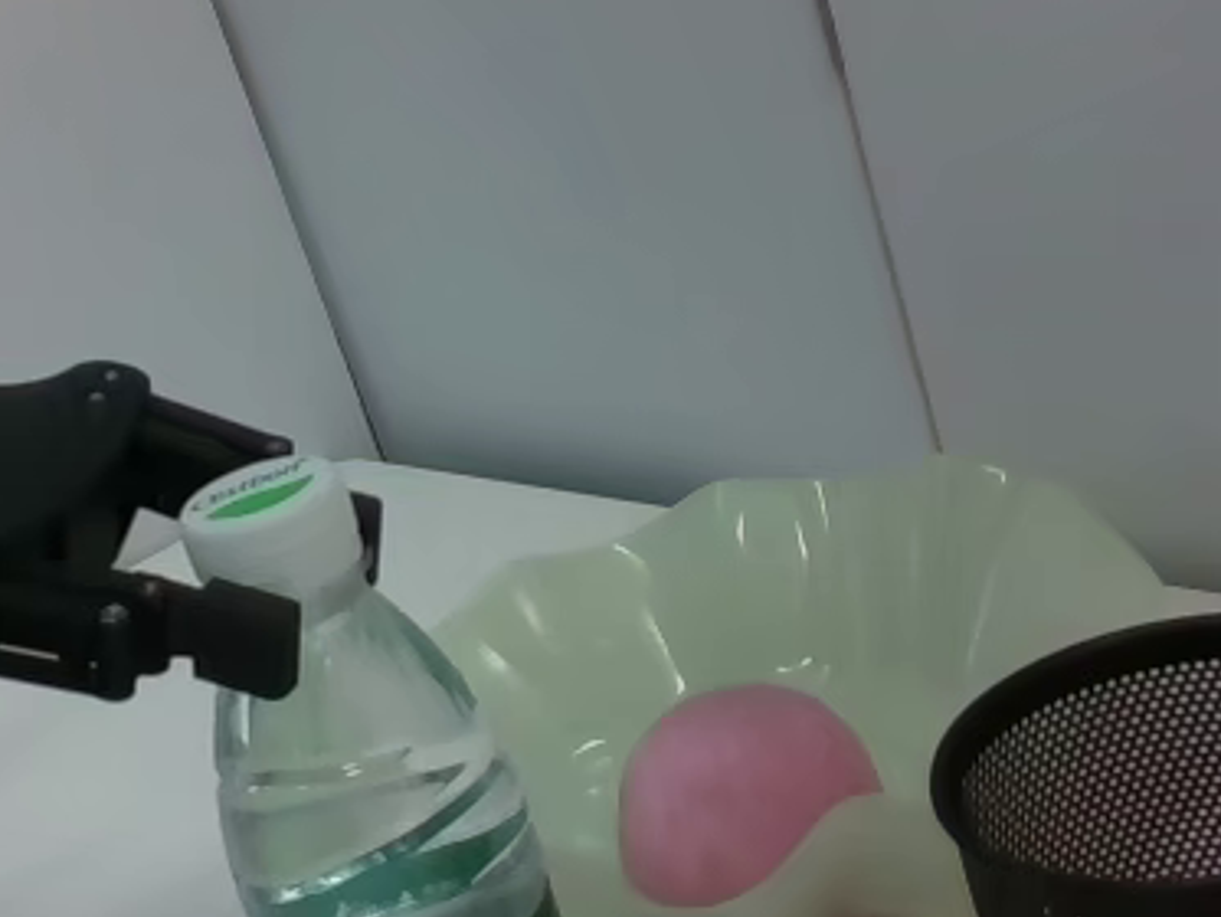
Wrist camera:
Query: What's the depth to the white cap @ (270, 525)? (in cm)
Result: 36.1 centimeters
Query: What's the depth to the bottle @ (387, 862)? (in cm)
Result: 37.2 centimeters
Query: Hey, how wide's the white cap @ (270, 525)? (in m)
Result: 0.031 meters
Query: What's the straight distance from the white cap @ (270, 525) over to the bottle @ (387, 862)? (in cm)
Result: 6.8 centimeters
